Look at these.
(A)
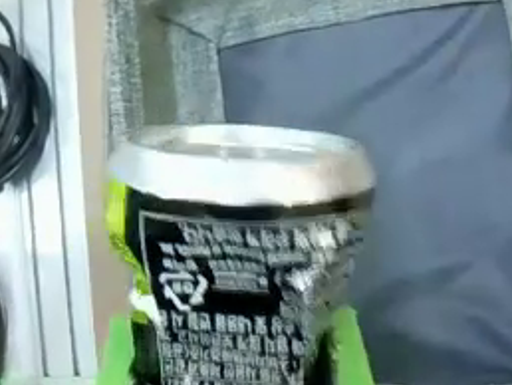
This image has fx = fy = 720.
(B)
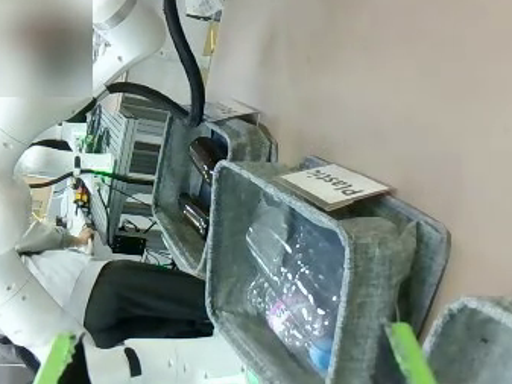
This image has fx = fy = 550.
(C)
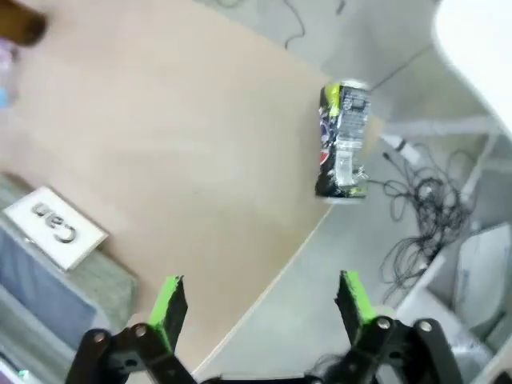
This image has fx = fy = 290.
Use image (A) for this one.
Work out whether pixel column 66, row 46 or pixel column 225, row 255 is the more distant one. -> pixel column 66, row 46
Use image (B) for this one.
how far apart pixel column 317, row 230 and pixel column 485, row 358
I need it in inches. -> around 11.4 inches
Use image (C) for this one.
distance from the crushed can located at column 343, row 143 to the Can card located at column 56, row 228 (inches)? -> around 12.4 inches
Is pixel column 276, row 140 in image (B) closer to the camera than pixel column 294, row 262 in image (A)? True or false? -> false
